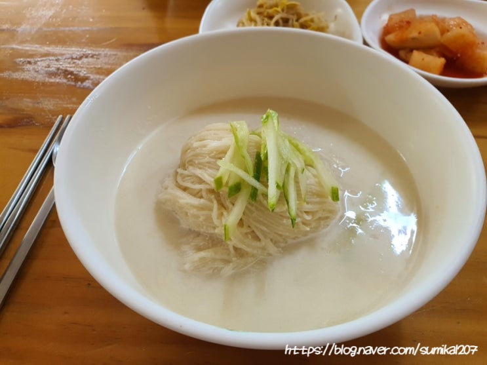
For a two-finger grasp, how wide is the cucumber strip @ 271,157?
0.6 cm
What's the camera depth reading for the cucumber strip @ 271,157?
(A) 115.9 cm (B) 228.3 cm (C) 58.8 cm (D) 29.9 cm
D
